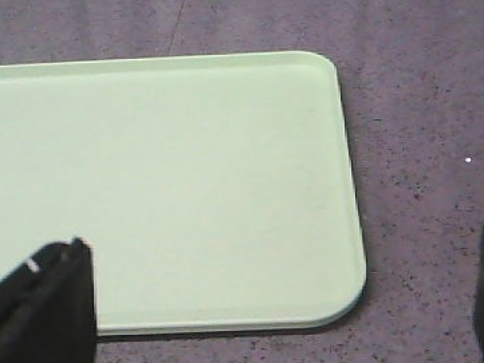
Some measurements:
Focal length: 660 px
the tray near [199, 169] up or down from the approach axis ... Down.
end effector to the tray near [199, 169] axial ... 30 cm.
